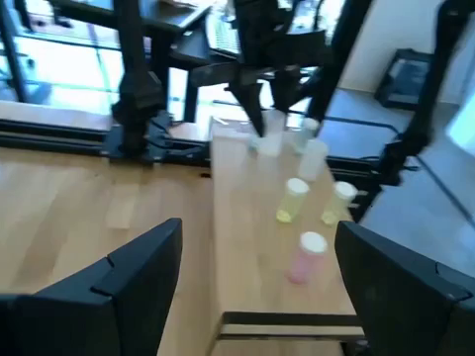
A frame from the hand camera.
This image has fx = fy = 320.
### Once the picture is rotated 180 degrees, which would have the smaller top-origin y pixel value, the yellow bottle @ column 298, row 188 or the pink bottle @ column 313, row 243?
the pink bottle

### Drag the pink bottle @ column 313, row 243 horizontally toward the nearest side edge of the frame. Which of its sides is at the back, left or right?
left

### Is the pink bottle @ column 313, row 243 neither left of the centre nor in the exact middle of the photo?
yes

